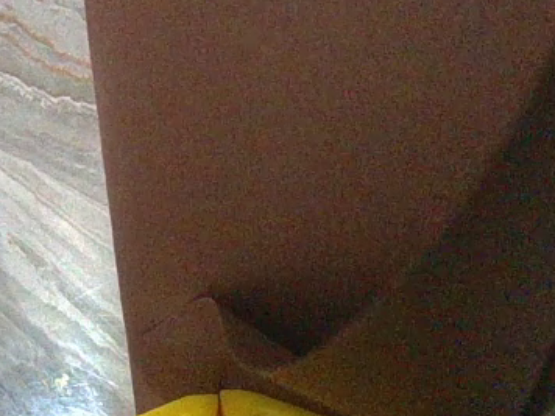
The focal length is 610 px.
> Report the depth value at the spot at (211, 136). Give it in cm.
Its depth is about 7.7 cm.
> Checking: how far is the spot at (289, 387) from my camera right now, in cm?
7.9 cm, roughly.
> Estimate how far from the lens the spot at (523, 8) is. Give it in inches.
It's roughly 2.0 in from the lens.
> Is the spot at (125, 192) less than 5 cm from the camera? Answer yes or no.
no
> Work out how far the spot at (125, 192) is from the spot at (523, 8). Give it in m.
Roughly 0.062 m.
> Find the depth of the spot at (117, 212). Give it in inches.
3.8 in, roughly.
